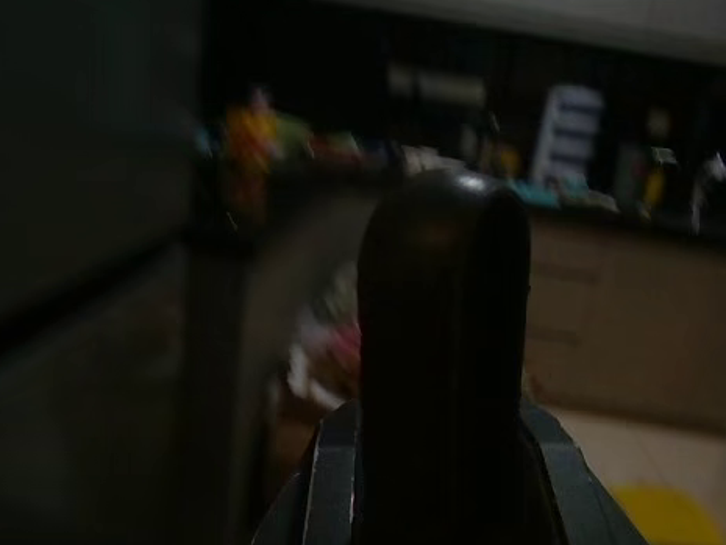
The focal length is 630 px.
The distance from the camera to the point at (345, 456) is 8.2 cm.
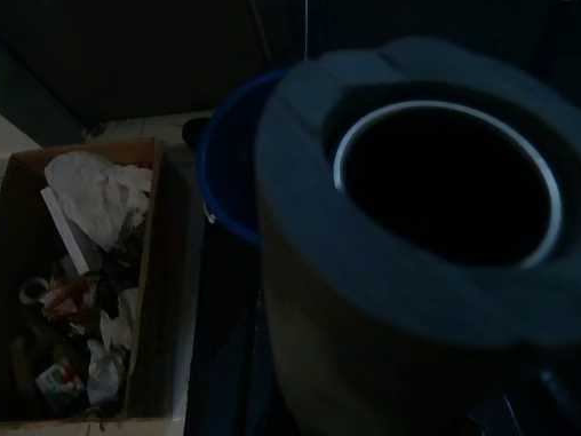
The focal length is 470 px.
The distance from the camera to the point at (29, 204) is 85.4 cm.
